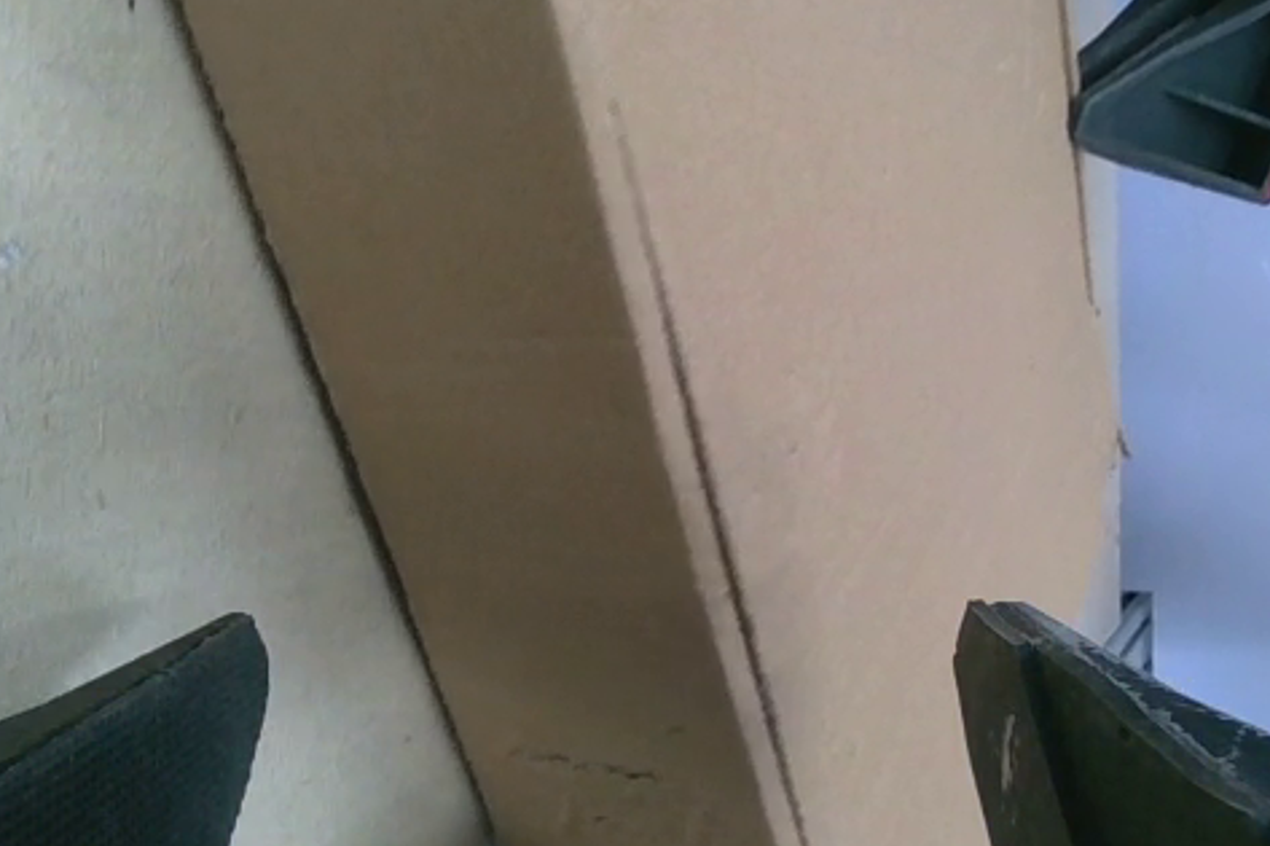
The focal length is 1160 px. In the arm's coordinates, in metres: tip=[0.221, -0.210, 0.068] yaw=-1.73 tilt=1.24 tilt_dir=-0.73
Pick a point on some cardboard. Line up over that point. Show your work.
Cardboard: at (626, 28)
Spot straight below the gripper: (307, 603)
Offset right in the picture ≈ -0.011 m, ignoring height (the point only appears right of the landing spot because of the viewpoint)
Offset up in the picture ≈ 0.073 m
Picture right, in the arm's axes = (cos(yaw), sin(yaw)) = (cos(-1.73), sin(-1.73)) = (-0.159, -0.987)
Picture up, in the arm's axes = (-sin(yaw), cos(yaw)) = (0.987, -0.159)
Move = offset right × picture right + offset up × picture up = -0.011 × (-0.159, -0.987) + 0.073 × (0.987, -0.159) = (0.074, -0.001) m
Target = tip + move = (0.221, -0.210) + (0.074, -0.001) = (0.295, -0.211) m
Distance to move = √(0.074² + (-0.001)²) = 0.074 m
Lined up to begin with (within 0.02 m)? 0.074 ≥ 0.02, so no
